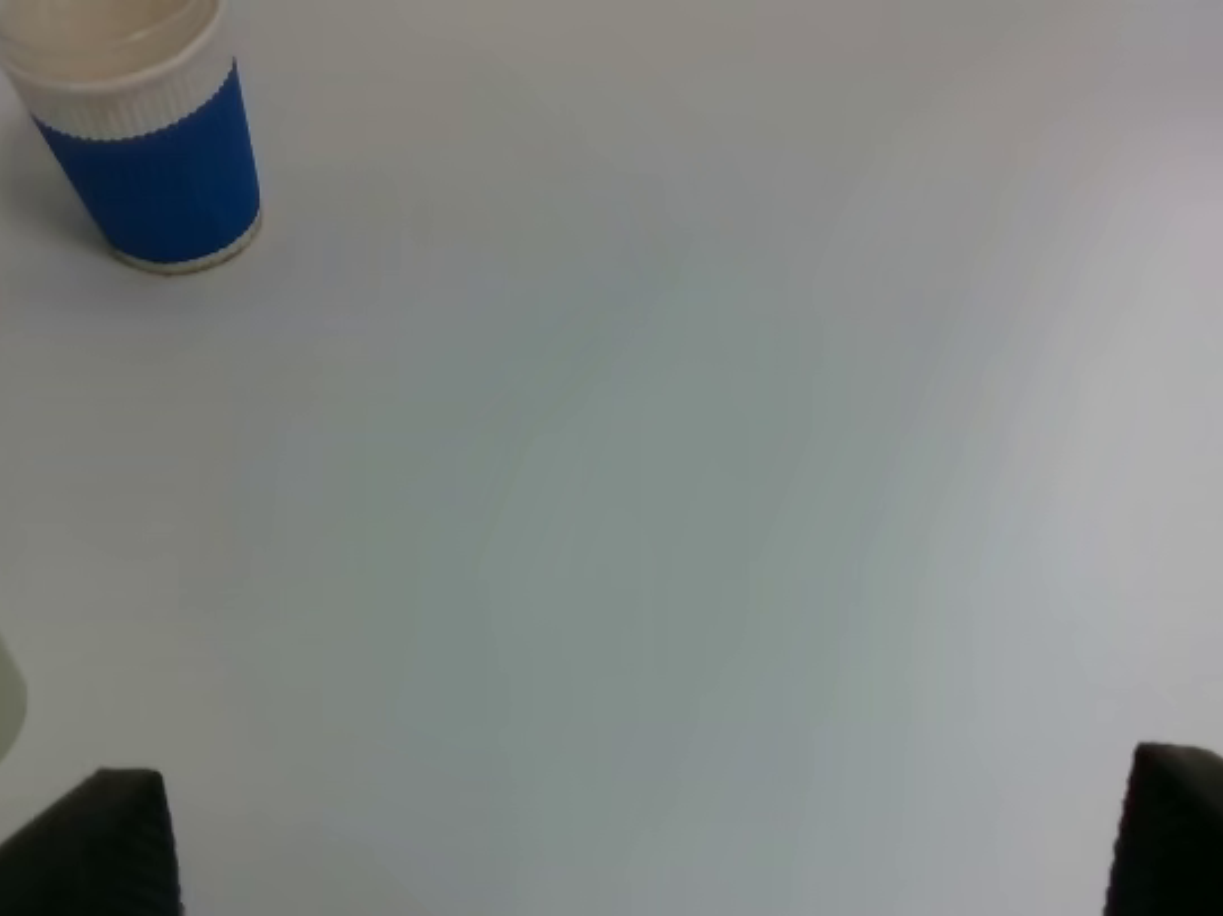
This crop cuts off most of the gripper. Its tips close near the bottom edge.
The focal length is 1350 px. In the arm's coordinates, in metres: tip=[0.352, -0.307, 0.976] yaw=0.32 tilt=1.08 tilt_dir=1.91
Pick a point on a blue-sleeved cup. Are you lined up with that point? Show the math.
Blue-sleeved cup: at (127, 84)
Spot straight below the gripper: below the picture
Error right in the picture: about -0.151 m
Error up in the picture: about 0.317 m
Picture right, in the arm's axes = (cos(yaw), sin(yaw)) = (cos(0.32), sin(0.32)) = (0.949, 0.315)
Picture up, in the arm's axes = (-sin(yaw), cos(yaw)) = (-0.315, 0.949)
Move = error right * picture right + error up * picture up = -0.151 * (0.949, 0.315) + 0.317 * (-0.315, 0.949) = (-0.243, 0.253) m
New position = tip + move = (0.352, -0.307) + (-0.243, 0.253) = (0.109, -0.054) m
Distance to move = sqrt((-0.243)^2 + 0.253^2) = 0.351 m
Lined up (within 0.02 m)? 0.351 >= 0.02, so no
